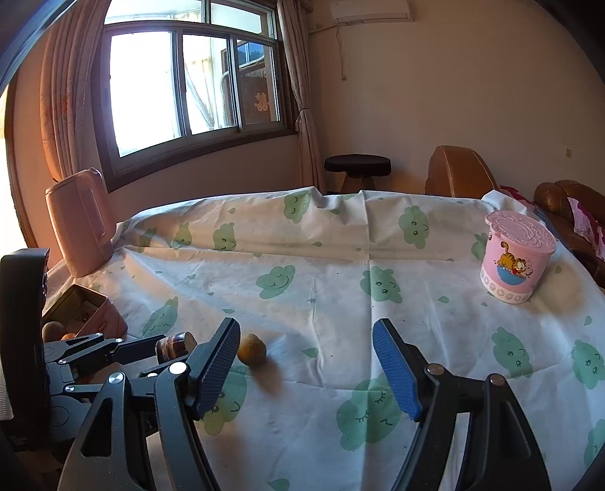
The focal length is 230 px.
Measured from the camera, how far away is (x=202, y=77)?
117.0cm

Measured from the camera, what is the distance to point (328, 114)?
2.110m

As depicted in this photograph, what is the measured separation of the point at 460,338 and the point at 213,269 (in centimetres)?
31.4

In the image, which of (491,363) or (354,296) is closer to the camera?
(491,363)

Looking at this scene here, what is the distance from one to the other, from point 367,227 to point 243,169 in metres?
1.598

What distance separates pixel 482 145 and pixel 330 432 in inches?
97.38

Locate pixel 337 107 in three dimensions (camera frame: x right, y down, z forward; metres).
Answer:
(0.338, -1.599, 2.025)

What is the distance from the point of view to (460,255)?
27.3cm

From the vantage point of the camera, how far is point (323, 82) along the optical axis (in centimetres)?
192.5

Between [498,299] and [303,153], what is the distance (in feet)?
7.387

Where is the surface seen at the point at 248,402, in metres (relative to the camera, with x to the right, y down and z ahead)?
(-0.044, 0.110, 0.152)

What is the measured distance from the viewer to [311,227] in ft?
1.057

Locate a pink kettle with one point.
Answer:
(81, 227)

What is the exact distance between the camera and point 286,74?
1.729 metres

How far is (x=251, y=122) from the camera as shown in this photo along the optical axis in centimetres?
171.8

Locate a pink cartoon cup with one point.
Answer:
(516, 261)

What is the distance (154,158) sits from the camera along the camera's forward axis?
1.061 metres

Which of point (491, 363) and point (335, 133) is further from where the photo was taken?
point (335, 133)

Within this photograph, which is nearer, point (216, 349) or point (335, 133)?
point (216, 349)

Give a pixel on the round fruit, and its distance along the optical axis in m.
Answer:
(252, 349), 0.174 m
